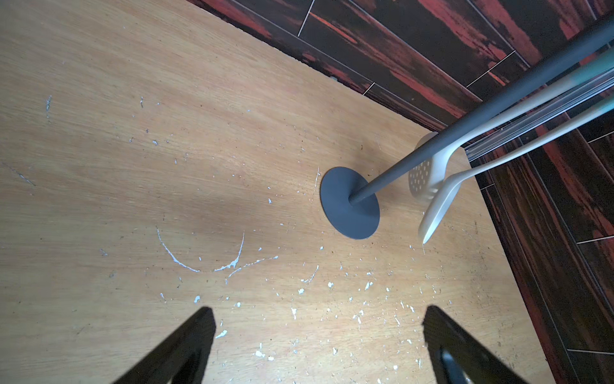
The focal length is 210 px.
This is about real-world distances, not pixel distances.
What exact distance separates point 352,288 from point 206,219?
0.778 ft

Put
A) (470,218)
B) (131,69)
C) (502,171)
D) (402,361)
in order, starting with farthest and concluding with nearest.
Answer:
(502,171), (470,218), (402,361), (131,69)

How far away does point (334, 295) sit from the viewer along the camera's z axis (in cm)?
32.2

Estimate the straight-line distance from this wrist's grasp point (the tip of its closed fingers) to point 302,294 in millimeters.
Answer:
220

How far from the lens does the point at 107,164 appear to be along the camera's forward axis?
0.247 metres

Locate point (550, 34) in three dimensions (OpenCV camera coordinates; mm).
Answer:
(511, -326, 466)

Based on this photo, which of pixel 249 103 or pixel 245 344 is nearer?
pixel 245 344

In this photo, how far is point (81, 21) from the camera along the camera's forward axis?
296 mm

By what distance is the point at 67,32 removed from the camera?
28.2cm

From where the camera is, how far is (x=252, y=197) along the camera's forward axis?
318 millimetres

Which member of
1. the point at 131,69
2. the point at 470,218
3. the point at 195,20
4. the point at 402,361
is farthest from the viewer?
the point at 470,218

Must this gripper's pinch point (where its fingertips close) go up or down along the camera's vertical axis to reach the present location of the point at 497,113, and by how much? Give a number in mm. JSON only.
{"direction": "up", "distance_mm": 128}

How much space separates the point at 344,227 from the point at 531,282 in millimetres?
633

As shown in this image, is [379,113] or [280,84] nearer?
[280,84]

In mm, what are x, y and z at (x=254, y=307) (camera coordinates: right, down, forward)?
(-74, 130, 263)

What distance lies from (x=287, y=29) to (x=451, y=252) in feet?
1.968

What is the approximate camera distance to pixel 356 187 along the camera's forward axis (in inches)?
16.93

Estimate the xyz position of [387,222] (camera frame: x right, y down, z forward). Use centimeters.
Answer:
(14.9, 5.4, 44.2)

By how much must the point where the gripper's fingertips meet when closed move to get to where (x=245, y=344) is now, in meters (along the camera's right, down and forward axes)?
(-0.079, 0.110, 0.150)

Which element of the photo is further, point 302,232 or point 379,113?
point 379,113

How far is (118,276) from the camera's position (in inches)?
8.50

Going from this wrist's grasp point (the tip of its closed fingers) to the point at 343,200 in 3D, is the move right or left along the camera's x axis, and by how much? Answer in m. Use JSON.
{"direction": "right", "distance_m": 0.054}

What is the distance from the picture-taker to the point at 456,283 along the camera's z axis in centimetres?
47.6

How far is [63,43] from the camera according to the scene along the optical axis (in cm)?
27.4

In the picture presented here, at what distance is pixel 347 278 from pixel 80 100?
1.366 feet

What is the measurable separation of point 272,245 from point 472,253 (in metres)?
0.533

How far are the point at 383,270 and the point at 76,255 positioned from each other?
40.5 cm
